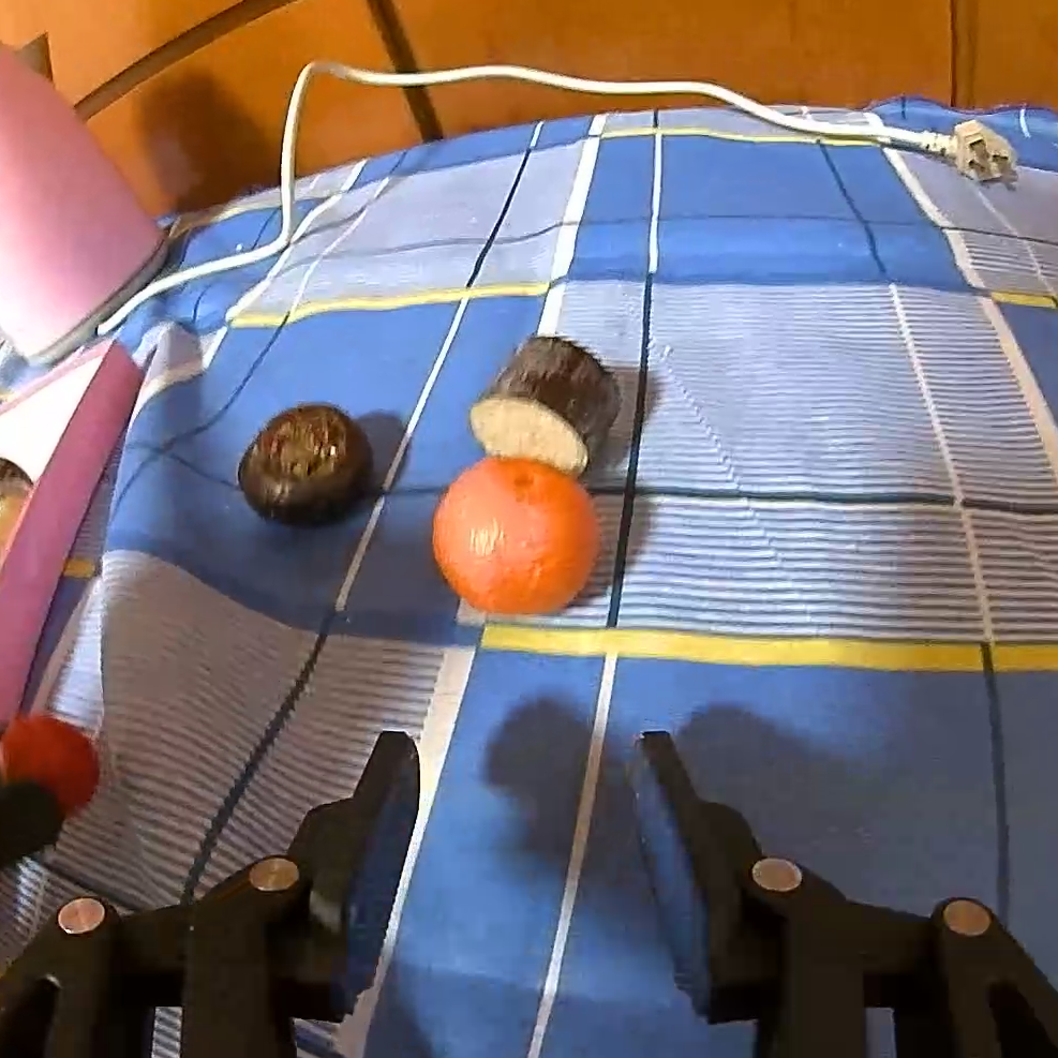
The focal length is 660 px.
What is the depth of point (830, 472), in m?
0.168
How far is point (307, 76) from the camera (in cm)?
28.1
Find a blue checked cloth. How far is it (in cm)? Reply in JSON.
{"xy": [998, 508], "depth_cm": 14.7}
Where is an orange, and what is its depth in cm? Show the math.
Location: (516, 527)
Edges: (432, 535), (597, 535)
Span in the image = 597 - 432 = 165 px
Physical span ≈ 3.8 cm
Distance = focal length * physical span / span in the image = 660 * 3.8 / 165 = 15.2 cm
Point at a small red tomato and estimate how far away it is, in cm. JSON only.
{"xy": [45, 750], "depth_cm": 11.4}
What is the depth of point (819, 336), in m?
0.198
